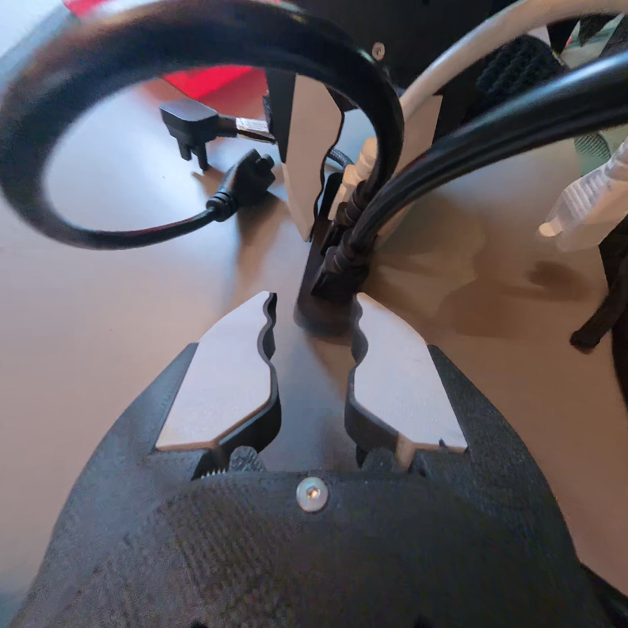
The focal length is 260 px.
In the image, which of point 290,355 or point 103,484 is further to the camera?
point 290,355

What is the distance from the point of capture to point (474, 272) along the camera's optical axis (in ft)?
0.65

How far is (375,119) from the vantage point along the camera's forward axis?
7.3cm

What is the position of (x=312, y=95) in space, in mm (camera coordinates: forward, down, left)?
(133, -110, 1)

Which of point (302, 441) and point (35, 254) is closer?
point (302, 441)

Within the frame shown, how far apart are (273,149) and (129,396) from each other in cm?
23.2

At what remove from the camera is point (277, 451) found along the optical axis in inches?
5.95

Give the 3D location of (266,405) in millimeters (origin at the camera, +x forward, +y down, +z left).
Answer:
(71, 25, 13)

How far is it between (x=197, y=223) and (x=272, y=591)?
0.18 m

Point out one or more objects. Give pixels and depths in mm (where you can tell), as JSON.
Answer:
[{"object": "thick black cord", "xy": [152, 50]}, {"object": "black connector", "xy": [244, 185], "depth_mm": 199}, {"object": "loose black plug", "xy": [190, 122], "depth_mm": 192}]

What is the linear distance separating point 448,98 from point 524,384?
0.557 ft

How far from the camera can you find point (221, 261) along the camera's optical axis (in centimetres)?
19.9

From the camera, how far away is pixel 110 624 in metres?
0.04

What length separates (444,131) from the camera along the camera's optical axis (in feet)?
0.47

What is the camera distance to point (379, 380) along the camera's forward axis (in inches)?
3.11

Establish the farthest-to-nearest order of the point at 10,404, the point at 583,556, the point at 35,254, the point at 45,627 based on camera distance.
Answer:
the point at 35,254, the point at 10,404, the point at 583,556, the point at 45,627

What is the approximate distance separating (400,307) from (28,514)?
242mm

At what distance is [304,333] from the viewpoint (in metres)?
0.18
